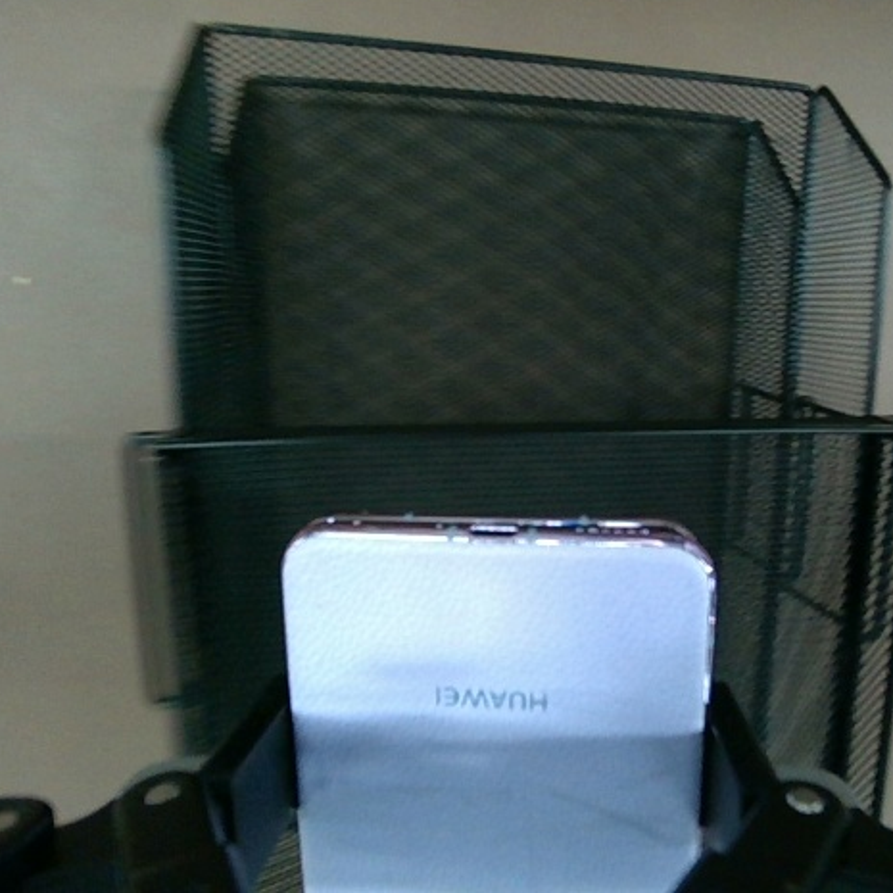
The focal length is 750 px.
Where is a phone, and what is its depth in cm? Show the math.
Location: (500, 676)
Edge pixels: (290, 704), (705, 704)
Apparent size = 705 - 290 = 415 px
Physical size ~ 7.4 cm
Depth = focal length * physical size / apparent size = 750 * 7.4 / 415 = 13.4 cm
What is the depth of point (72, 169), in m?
0.32
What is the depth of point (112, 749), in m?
0.36
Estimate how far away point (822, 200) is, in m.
0.31
